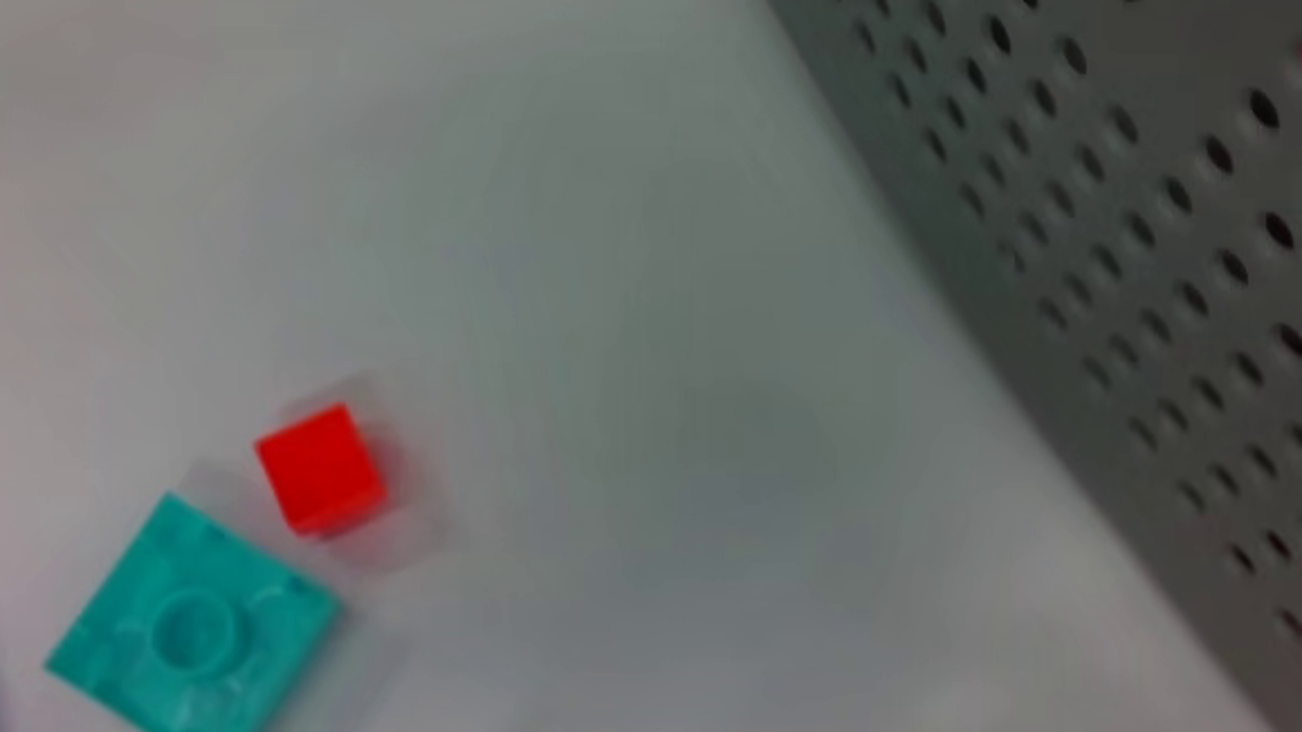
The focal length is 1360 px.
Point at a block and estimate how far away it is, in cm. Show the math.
Location: (196, 638)
Endpoints: (107, 577), (284, 693)
Apparent size = √((284 − 107)² + (693 − 577)²) = 212 px
Actual size ≈ 3.3 cm
Distance from the camera = focal length × actual size ÷ apparent size = 1360 × 3.3 ÷ 212 = 21.2 cm
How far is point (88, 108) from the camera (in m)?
0.24
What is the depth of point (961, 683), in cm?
21.3
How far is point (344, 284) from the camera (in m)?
0.23
